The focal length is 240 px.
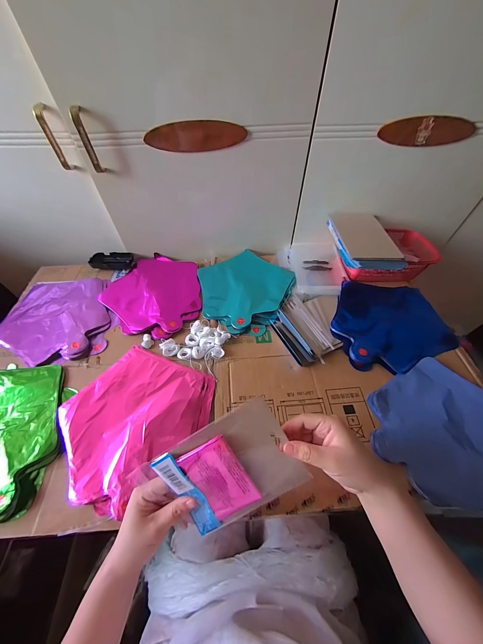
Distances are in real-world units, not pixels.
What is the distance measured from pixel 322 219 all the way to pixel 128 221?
513 mm

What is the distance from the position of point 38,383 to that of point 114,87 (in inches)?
23.75

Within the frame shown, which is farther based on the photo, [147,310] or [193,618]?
[147,310]

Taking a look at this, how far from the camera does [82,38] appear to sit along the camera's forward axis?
415mm

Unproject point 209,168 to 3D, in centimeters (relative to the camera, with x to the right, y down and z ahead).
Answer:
(-8.0, -38.2, 59.2)

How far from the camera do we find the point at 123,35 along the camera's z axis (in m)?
0.463

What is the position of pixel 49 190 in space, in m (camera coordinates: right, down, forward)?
(-0.763, -0.520, 0.942)

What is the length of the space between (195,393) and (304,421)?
0.213 m

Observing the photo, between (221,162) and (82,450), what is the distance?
66.7 centimetres

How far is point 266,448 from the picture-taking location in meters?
0.292

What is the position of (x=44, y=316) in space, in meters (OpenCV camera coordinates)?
(-0.447, -0.013, 0.540)

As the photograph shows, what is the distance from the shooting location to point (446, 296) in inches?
44.64

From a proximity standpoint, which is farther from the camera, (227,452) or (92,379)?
(92,379)

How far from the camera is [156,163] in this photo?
0.533 meters

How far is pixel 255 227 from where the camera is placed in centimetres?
67.9

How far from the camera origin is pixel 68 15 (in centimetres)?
39.1

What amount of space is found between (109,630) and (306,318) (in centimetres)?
51.9

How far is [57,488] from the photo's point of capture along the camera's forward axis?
0.352 metres

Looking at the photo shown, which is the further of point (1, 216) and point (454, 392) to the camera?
point (1, 216)

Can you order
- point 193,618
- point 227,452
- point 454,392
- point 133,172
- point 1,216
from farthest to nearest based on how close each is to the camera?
point 1,216 → point 133,172 → point 454,392 → point 193,618 → point 227,452

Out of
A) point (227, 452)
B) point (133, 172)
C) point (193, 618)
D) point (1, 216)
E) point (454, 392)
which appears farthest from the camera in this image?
point (1, 216)

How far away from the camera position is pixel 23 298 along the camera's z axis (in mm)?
598

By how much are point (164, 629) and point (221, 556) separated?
0.419 ft
